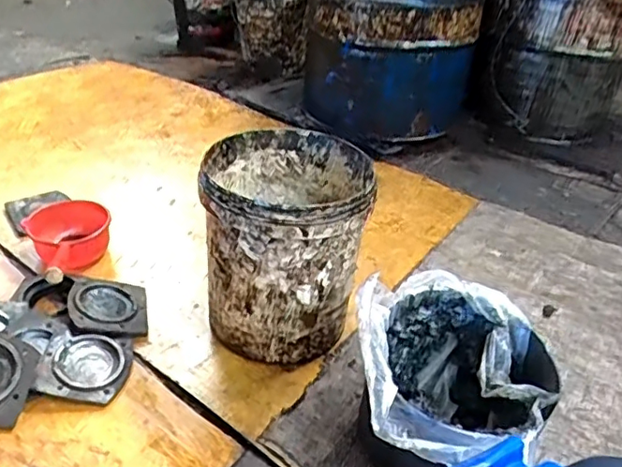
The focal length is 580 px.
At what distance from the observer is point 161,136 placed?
5.320 ft

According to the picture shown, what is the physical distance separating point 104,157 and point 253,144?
0.695 meters

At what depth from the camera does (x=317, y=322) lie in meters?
0.947

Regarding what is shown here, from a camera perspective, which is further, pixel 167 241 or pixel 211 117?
pixel 211 117

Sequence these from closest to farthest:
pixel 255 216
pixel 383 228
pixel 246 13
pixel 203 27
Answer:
1. pixel 255 216
2. pixel 383 228
3. pixel 246 13
4. pixel 203 27

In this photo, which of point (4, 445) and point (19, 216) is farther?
point (19, 216)

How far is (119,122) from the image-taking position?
5.719ft

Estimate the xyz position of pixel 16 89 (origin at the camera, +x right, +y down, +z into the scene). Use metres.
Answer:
(-0.998, -0.487, 1.969)

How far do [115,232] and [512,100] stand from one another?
963mm

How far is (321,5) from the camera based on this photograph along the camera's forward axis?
152.0 cm

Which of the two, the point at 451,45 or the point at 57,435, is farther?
the point at 451,45

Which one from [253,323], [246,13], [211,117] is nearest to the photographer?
[253,323]

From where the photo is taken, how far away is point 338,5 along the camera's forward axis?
1470 millimetres

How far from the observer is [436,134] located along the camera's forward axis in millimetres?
1374

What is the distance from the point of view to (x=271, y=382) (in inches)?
37.58

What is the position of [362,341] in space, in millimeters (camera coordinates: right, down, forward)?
(70, 149, 803)

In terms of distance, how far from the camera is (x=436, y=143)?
1.378m

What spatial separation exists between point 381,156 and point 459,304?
63.5cm

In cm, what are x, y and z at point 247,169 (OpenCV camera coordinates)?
(-11.4, -11.6, 105.0)

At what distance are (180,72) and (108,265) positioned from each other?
1090mm

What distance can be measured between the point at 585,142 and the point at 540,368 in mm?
782

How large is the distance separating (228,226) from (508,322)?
44.4 centimetres

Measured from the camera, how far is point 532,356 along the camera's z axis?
0.859 m
